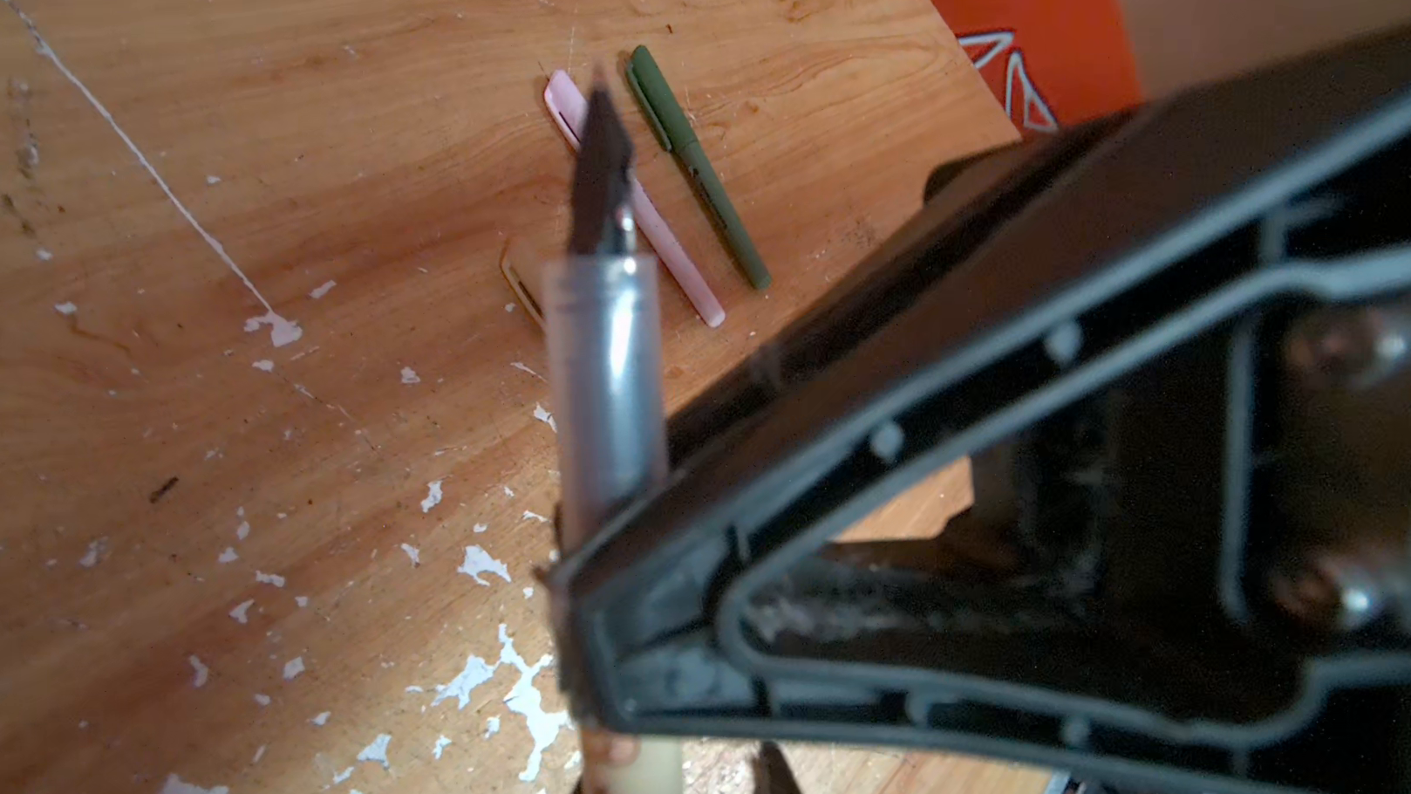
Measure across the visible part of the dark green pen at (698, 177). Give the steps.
Actual size ≈ 13.5 cm
Edge pixels: (632, 54), (758, 288)
Apparent size = √((758 - 632)² + (288 - 54)²) = 266 px
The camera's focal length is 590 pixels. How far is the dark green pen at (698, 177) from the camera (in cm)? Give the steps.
Distance = focal length · actual size / apparent size = 590 · 13.5 / 266 = 29.9 cm
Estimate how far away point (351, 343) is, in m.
0.22
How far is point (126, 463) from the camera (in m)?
0.18
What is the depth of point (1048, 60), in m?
0.52
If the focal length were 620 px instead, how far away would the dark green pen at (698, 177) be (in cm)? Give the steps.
Distance = focal length · actual size / apparent size = 620 · 13.5 / 266 = 31.5 cm
